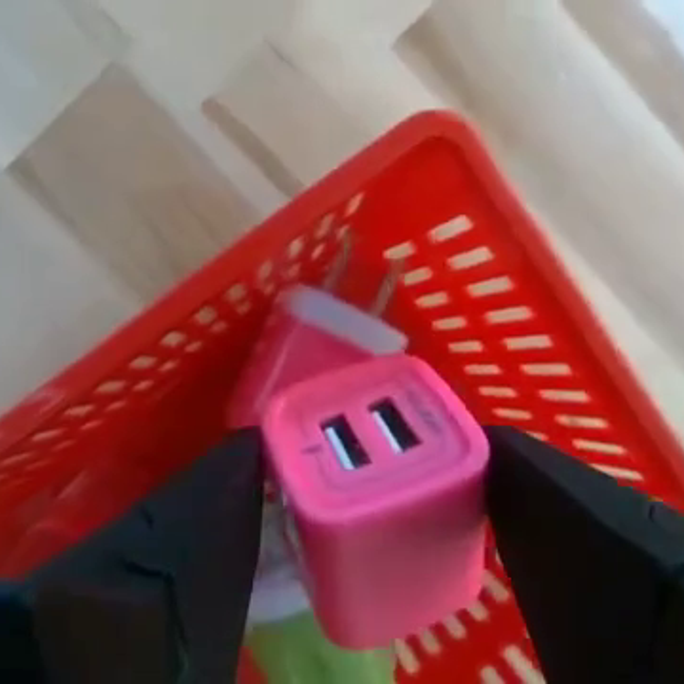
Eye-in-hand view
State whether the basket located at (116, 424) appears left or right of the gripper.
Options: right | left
left
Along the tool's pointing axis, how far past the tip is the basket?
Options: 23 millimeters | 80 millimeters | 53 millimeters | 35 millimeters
35 millimeters
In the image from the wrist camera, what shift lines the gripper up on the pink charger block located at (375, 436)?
left: 3 millimeters, up: 6 millimeters
